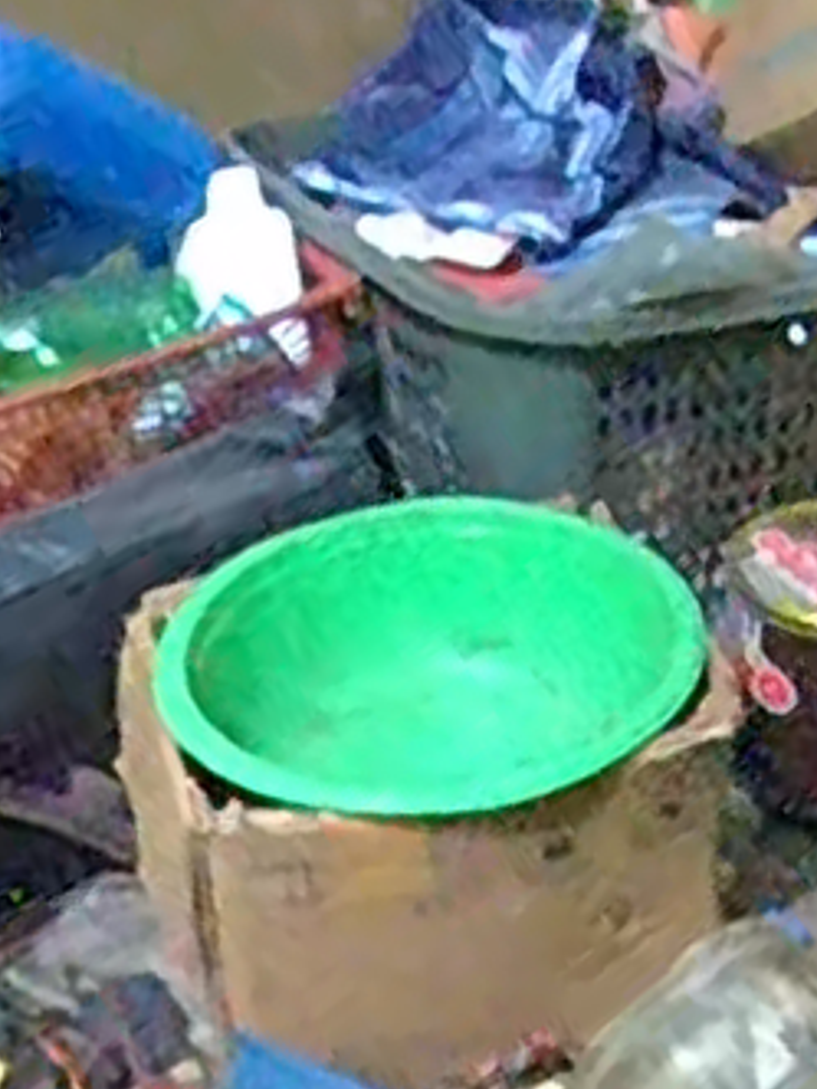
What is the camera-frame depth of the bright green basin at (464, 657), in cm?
100.1
